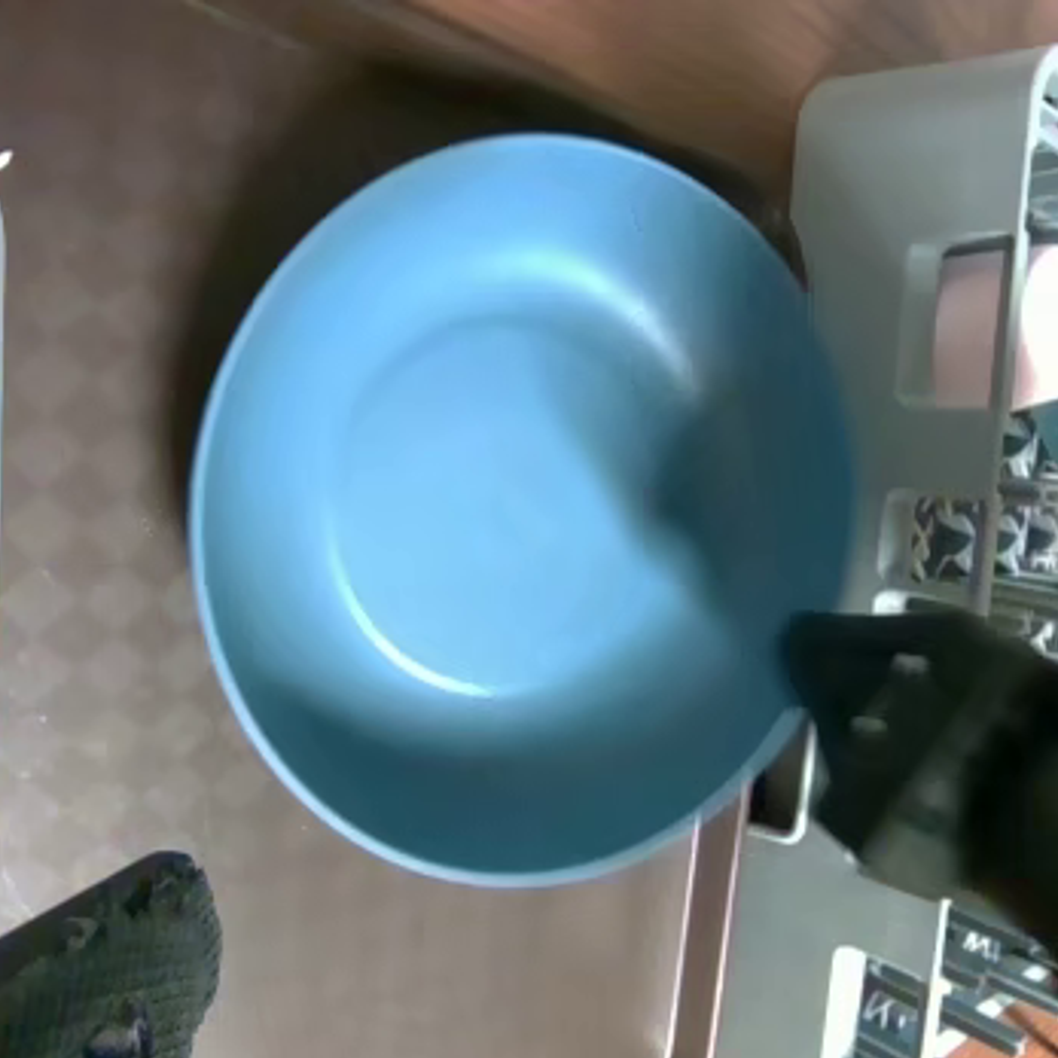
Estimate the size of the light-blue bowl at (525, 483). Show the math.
True size ≈ 21.4 cm
Opposite edges: (401, 864), (638, 152)
Size in pixels = √((638 - 401)² + (864 - 152)²) = 750 px
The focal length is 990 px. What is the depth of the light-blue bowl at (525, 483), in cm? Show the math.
Depth = focal length × true size / size in pixels = 990 × 21.4 / 750 = 28.2 cm
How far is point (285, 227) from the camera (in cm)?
26.7
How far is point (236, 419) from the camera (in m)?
0.244
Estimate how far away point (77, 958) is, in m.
0.075
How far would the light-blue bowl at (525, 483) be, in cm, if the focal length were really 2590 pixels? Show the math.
Depth = focal length × true size / size in pixels = 2590 × 21.4 / 750 = 73.9 cm
